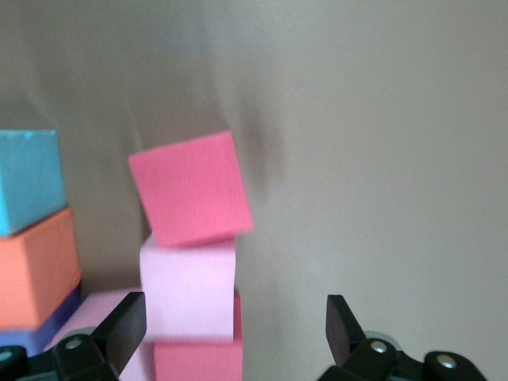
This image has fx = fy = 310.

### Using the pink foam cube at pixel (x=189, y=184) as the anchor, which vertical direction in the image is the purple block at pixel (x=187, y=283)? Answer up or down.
down

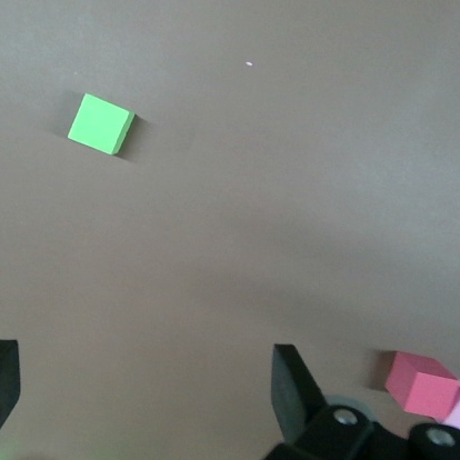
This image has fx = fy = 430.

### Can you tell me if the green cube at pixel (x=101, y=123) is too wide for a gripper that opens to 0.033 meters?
yes

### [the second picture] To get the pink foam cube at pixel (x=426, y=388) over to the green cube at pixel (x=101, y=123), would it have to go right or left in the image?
left

